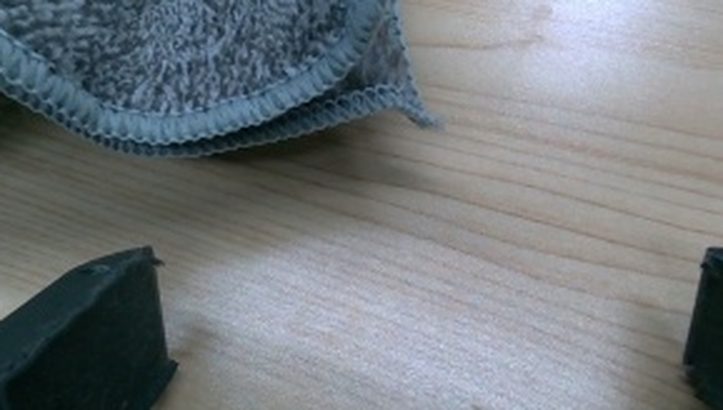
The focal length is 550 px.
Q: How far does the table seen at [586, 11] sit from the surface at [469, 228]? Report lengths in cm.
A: approx 7.1 centimeters
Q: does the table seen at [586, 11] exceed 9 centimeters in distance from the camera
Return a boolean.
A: True
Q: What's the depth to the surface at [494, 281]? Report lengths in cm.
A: Around 10.2 centimeters.
